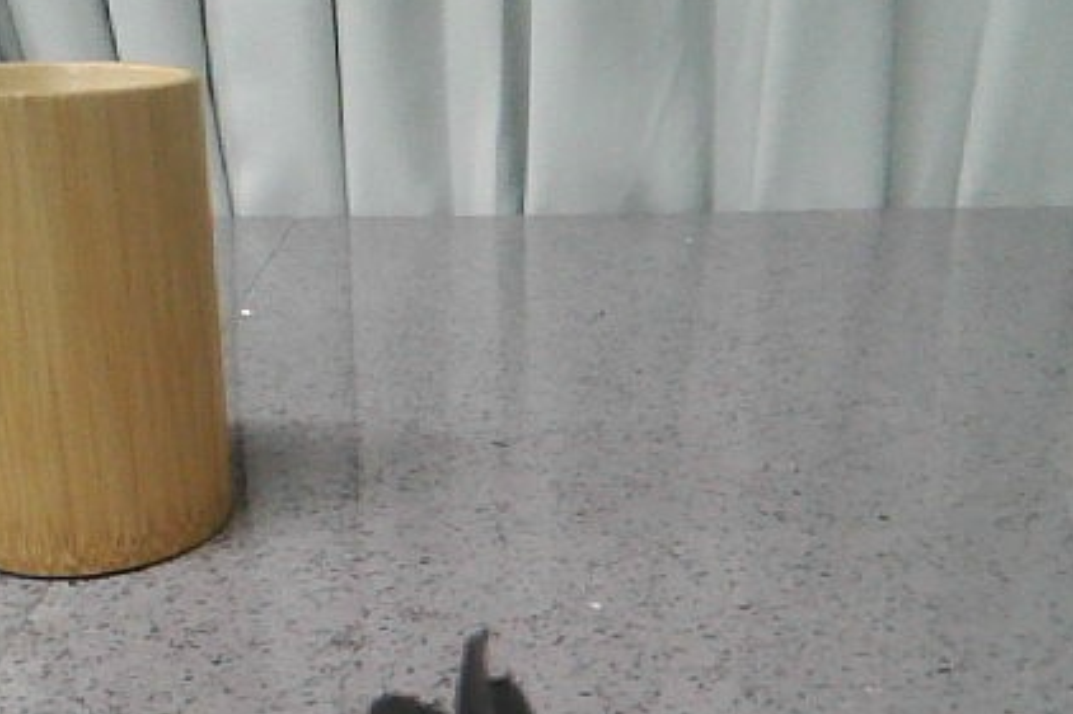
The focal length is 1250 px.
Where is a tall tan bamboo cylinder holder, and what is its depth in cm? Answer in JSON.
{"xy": [54, 179], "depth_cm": 30.6}
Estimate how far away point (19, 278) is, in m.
0.314
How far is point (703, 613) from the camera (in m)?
0.323
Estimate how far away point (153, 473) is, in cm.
34.4
